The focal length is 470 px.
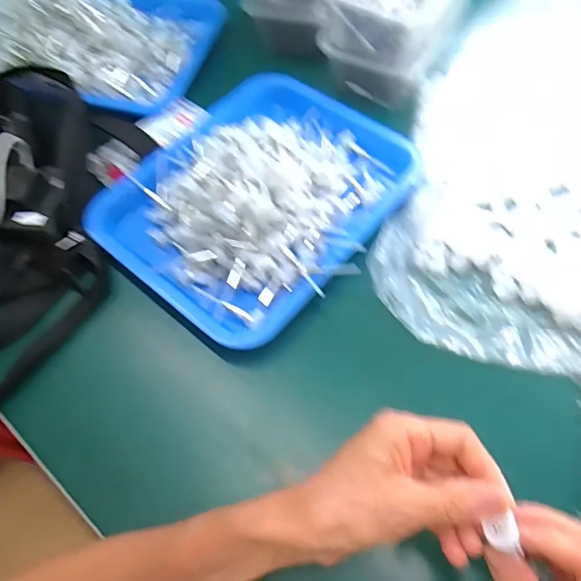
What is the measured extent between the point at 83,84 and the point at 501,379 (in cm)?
53.3

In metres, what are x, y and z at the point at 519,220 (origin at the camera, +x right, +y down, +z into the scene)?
(0.219, -0.067, 0.453)

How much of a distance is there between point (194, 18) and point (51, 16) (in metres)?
0.171

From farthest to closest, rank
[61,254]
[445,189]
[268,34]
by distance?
[268,34]
[445,189]
[61,254]

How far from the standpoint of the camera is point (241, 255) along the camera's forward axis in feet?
1.377

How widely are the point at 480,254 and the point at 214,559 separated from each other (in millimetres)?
336

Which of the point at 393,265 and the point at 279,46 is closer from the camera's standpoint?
the point at 393,265

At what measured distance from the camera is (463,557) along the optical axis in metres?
0.250

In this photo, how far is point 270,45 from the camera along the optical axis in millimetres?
630

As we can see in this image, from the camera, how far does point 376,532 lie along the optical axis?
9.39 inches

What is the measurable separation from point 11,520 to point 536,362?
1186 mm

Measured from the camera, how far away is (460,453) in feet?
0.876

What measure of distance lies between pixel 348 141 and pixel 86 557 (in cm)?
43.1

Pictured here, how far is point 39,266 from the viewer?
0.440m

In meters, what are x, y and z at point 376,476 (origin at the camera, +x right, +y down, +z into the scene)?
(0.045, 0.098, 0.249)

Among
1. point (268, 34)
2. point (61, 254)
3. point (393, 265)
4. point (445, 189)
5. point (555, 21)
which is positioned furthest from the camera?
point (268, 34)

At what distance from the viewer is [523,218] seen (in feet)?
1.494

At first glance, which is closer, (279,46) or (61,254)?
(61,254)

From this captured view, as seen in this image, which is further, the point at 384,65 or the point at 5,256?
the point at 384,65

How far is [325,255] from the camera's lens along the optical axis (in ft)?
1.405

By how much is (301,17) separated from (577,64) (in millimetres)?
323

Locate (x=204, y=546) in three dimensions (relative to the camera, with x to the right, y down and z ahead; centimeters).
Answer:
(-4.8, 14.2, 26.2)

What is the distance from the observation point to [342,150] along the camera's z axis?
0.500 metres
